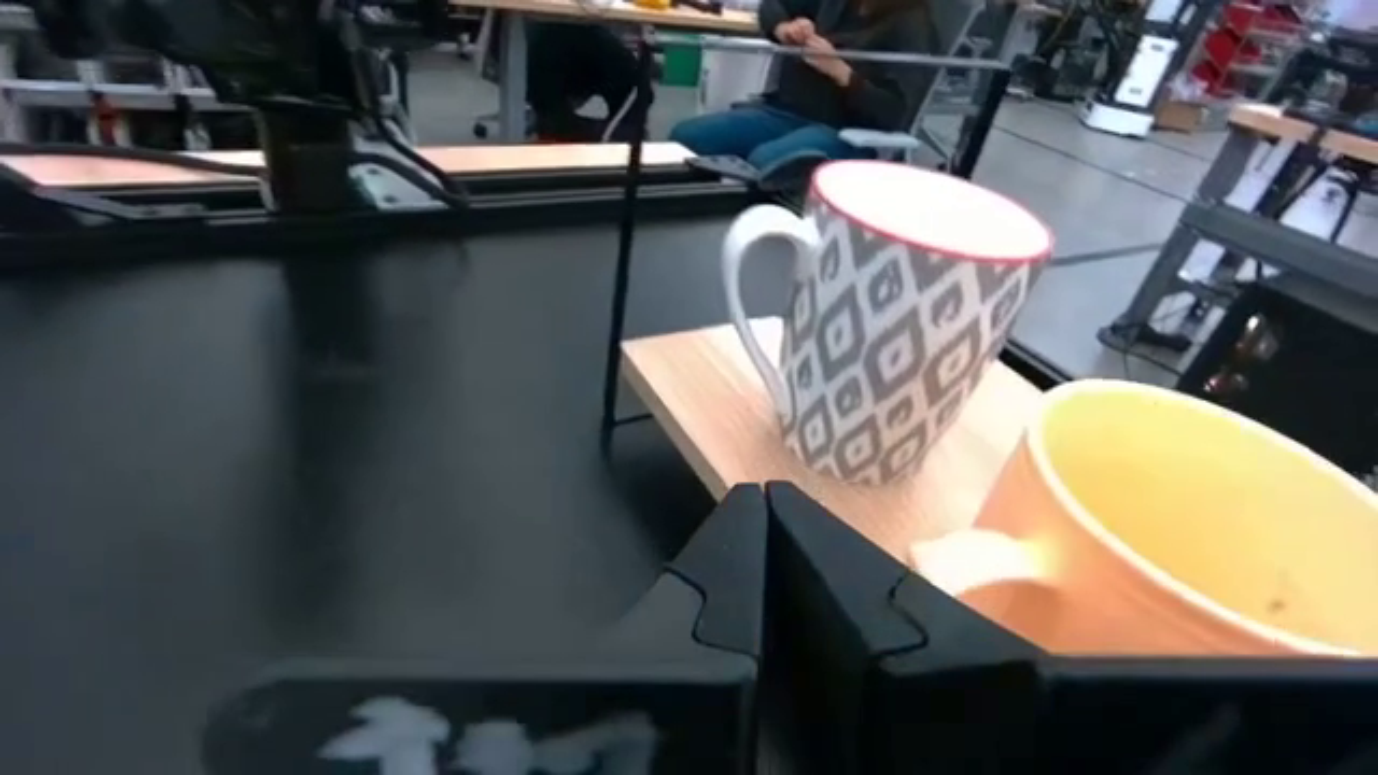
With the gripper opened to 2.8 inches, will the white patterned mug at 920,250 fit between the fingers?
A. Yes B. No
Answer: B. No
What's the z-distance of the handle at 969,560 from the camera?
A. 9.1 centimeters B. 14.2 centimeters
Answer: B. 14.2 centimeters
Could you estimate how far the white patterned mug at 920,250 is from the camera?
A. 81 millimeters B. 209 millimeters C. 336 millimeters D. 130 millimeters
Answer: B. 209 millimeters
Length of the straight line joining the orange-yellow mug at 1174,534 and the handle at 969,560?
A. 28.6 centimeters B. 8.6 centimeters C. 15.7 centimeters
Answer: B. 8.6 centimeters
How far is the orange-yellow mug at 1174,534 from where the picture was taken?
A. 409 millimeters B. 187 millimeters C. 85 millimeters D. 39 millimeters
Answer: B. 187 millimeters
